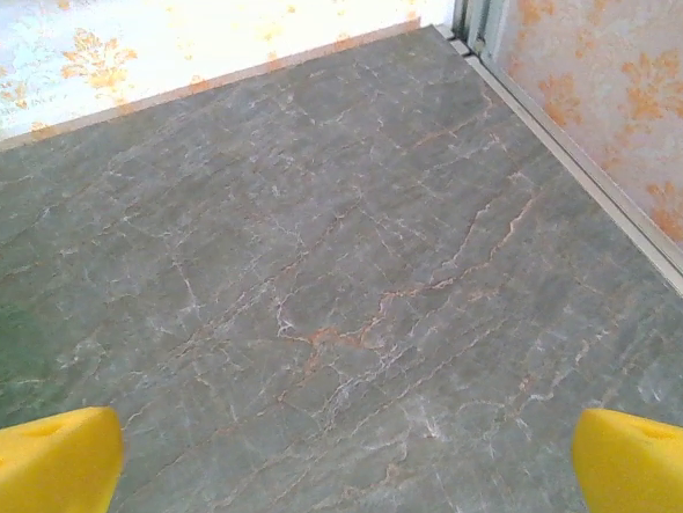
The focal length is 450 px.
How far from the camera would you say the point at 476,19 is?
1.475ft

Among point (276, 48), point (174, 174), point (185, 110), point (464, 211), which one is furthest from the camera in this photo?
point (276, 48)

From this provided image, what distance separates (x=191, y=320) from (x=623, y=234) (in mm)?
279

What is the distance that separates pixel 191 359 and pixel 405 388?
124 mm

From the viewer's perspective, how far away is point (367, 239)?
0.300 meters

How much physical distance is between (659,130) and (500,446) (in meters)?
0.256

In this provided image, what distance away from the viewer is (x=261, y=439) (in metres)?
0.235

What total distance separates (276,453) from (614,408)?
176 mm

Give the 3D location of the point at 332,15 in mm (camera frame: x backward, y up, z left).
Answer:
(-413, 220, 8)

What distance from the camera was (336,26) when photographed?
421 millimetres

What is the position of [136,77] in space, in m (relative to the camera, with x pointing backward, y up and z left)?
(-0.389, 0.154, 0.177)

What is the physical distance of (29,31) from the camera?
1.115ft

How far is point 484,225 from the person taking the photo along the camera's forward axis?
299 millimetres

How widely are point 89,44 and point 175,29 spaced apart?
0.067m

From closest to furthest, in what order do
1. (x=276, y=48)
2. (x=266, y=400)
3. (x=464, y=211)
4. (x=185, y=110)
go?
(x=266, y=400), (x=464, y=211), (x=185, y=110), (x=276, y=48)

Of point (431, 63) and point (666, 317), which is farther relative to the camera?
point (431, 63)

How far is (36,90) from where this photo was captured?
0.371 m

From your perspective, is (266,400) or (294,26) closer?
(266,400)

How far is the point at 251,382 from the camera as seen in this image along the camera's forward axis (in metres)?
0.253

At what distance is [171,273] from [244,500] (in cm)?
14.7

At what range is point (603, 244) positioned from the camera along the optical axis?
0.931ft

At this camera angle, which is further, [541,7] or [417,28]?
[417,28]

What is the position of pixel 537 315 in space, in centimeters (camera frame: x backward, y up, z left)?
(-26.1, -3.4, -11.4)
